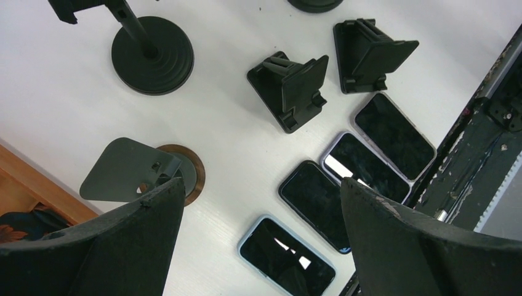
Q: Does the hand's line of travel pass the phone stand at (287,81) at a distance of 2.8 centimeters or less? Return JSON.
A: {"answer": false}
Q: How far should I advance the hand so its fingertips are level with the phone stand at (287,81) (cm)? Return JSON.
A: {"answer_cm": 16.6}
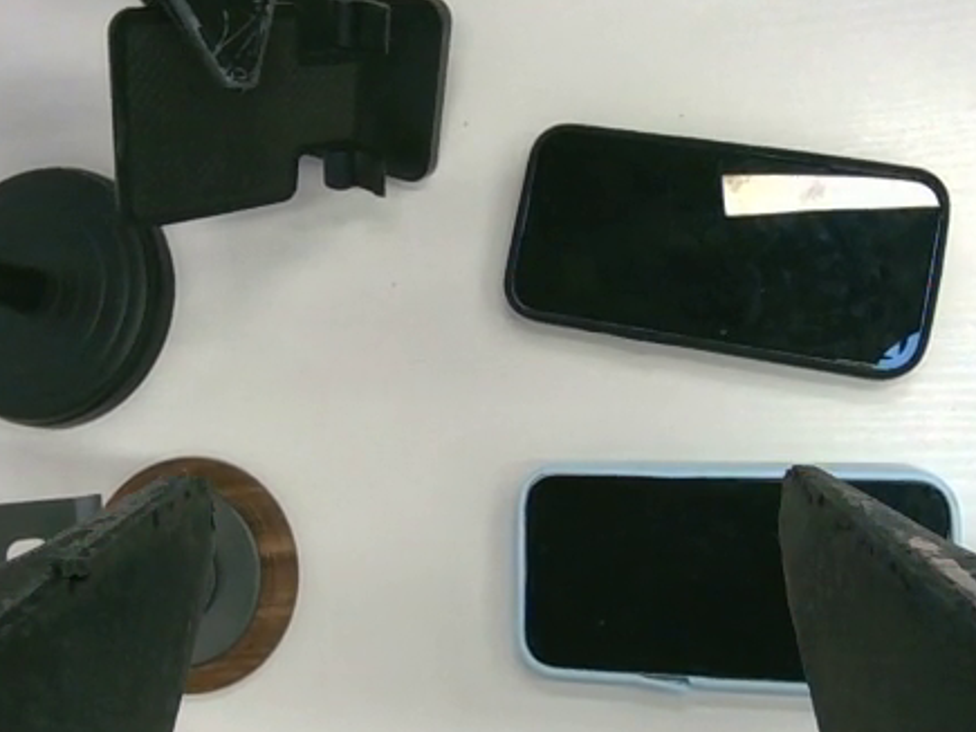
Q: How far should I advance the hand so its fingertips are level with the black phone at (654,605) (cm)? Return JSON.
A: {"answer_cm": 7.2}
